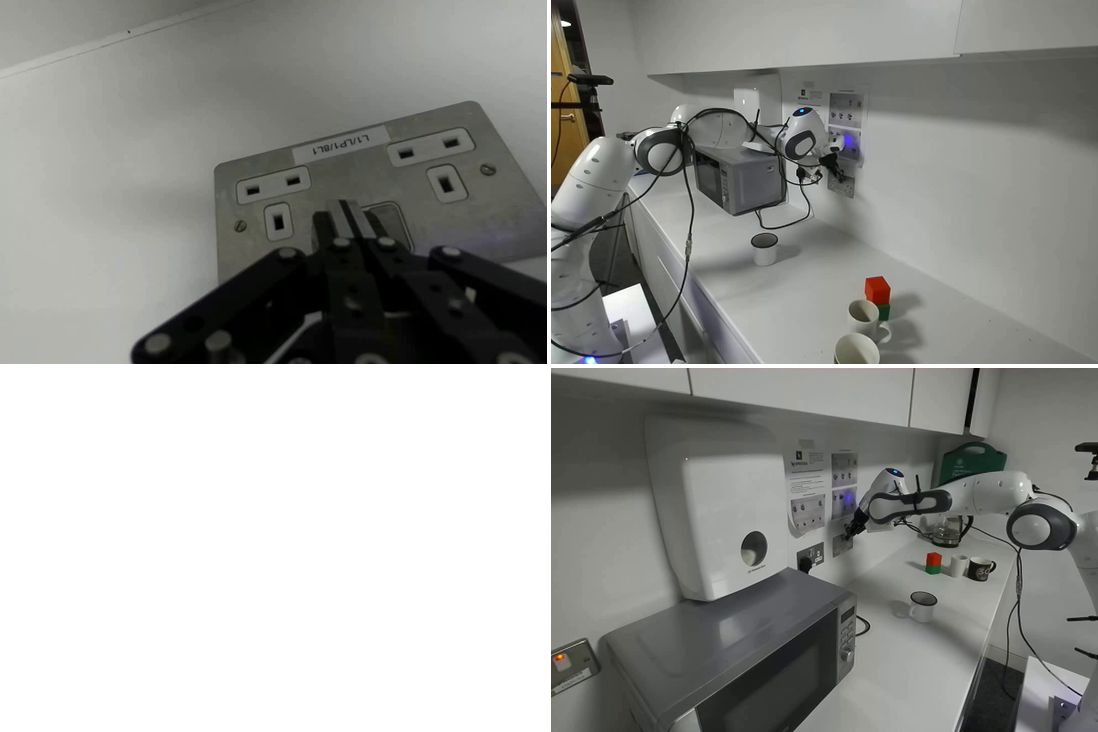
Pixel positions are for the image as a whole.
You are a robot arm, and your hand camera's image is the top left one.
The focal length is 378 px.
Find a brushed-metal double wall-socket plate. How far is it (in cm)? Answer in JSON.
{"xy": [352, 176], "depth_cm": 19.0}
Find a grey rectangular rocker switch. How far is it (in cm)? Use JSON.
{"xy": [392, 220], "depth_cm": 17.2}
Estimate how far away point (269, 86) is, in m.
0.243
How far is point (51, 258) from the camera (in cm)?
21.1
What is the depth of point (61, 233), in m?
0.219
